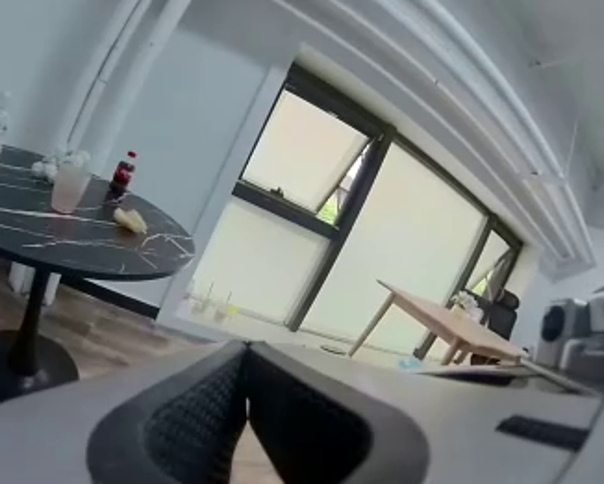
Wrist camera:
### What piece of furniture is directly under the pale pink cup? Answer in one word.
Table

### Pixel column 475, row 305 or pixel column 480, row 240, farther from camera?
I'd go with pixel column 480, row 240.

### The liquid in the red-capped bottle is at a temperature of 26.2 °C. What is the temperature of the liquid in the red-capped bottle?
26.2 °C

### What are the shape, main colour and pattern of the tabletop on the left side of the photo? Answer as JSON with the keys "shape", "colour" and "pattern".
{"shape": "round", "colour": "black", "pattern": "white marble veins"}

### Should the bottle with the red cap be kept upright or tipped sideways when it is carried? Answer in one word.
Upright

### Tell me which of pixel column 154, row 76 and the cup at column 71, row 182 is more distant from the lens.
Looks like pixel column 154, row 76.

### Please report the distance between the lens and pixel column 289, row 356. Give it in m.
Pixel column 289, row 356 sits about 0.10 metres away.

